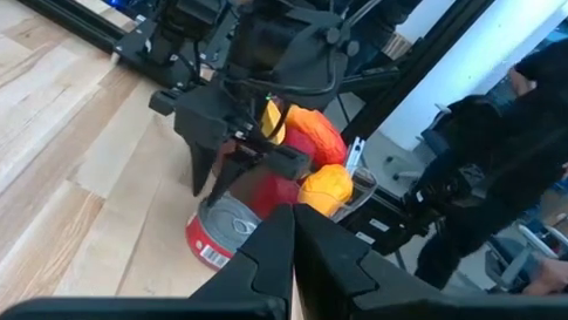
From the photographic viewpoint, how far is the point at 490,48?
3607mm

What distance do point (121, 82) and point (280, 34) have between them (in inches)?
13.74

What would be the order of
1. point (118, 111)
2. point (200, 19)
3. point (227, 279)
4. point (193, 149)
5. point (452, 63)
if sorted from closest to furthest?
point (227, 279) < point (193, 149) < point (118, 111) < point (200, 19) < point (452, 63)

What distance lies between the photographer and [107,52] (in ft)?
1.947

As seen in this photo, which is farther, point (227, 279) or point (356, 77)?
point (356, 77)

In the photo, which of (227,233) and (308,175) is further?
(308,175)

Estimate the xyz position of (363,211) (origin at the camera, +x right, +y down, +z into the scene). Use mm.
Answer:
(157, 102, 768)

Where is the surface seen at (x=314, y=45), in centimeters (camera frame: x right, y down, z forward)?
(2.4, -9.2, 30.3)

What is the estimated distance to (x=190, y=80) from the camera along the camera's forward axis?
0.638 m

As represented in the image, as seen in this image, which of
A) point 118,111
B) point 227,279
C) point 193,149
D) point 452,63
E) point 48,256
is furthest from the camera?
point 452,63

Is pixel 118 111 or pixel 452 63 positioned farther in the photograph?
pixel 452 63

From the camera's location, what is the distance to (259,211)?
19.87 inches

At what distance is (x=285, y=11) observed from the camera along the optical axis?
32.0 cm

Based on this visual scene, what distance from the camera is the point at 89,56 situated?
55.5 centimetres

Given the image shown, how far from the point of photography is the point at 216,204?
42.6cm

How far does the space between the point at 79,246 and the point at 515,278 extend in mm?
2506

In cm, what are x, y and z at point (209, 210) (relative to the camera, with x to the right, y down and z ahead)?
(-8.3, 5.5, 41.4)

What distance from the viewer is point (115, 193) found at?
15.43 inches

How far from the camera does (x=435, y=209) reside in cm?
78.3

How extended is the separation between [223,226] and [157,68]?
0.328 meters

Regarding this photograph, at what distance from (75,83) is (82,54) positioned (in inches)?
3.54

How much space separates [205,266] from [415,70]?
18.62 inches

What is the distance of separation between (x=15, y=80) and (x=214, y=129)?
0.920 feet
